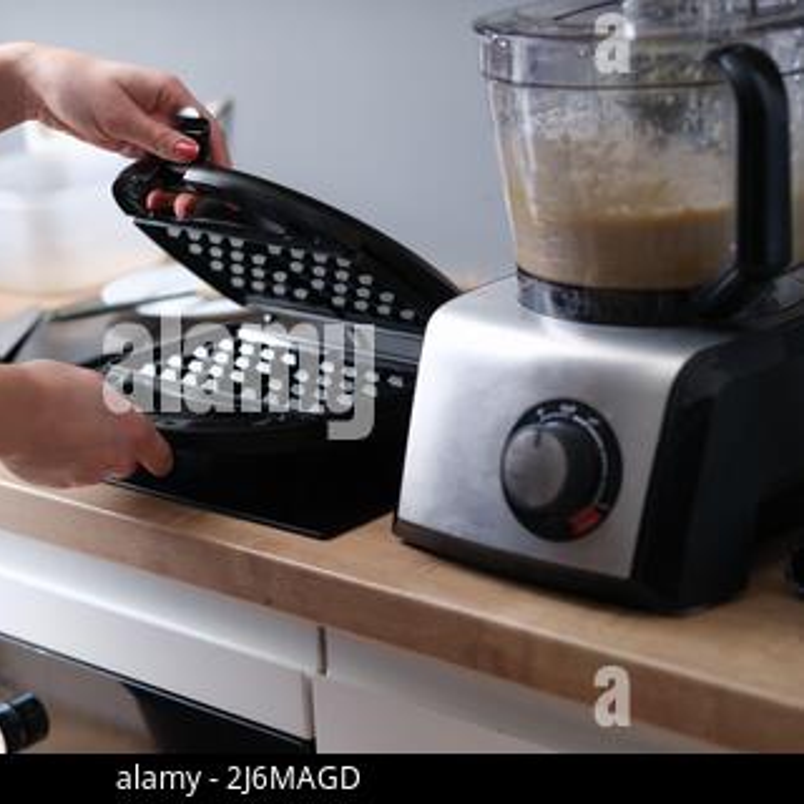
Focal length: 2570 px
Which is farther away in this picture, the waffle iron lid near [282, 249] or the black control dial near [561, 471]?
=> The waffle iron lid
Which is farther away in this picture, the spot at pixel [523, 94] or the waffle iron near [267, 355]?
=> The waffle iron near [267, 355]
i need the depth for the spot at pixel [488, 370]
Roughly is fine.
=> About 144 cm
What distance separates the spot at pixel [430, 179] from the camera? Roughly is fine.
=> About 202 cm
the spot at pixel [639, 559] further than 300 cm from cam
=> No
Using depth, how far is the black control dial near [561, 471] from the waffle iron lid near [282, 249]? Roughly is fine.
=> About 30 cm
